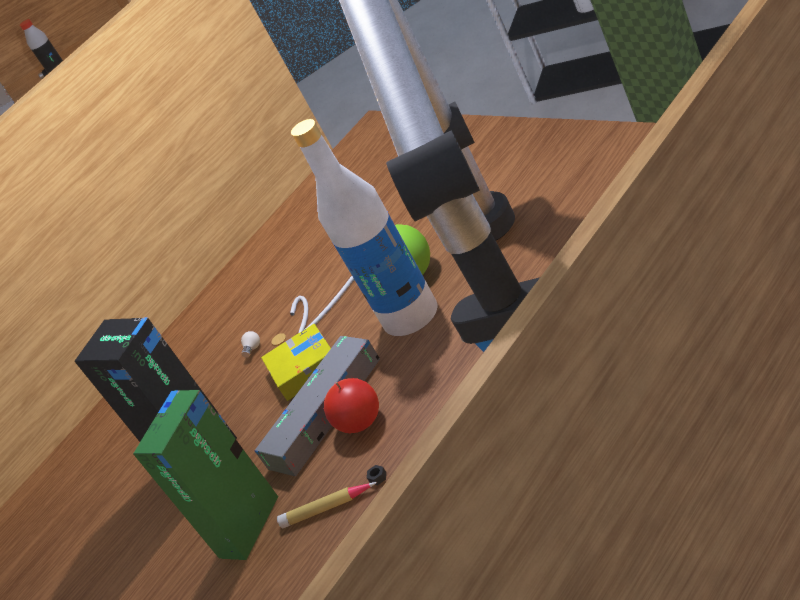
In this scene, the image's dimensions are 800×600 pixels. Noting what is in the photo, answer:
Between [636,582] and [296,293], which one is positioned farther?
[296,293]

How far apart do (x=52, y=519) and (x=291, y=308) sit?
0.41 m

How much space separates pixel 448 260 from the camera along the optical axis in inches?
64.95

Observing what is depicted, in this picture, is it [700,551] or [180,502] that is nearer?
[700,551]

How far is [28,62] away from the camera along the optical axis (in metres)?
3.39

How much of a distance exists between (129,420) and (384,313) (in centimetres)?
33.3

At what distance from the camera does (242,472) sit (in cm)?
139.4

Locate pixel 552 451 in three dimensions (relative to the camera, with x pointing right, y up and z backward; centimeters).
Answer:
(12.6, -12.5, -103.9)

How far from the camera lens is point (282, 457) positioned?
1440 mm

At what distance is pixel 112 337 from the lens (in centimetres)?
143.9

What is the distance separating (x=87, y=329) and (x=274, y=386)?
0.45 meters

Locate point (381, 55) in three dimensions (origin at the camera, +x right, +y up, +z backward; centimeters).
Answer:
(-1.7, 22.3, -114.8)

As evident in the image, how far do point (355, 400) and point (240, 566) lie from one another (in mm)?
224

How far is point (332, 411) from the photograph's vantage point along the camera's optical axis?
4.727ft

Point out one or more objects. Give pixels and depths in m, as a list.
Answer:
- marker [321,505]: 1.387 m
- box [207,474]: 1.345 m

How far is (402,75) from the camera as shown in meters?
1.13

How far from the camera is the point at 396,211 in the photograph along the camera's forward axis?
1.79m

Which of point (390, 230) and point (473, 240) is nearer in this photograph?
point (473, 240)
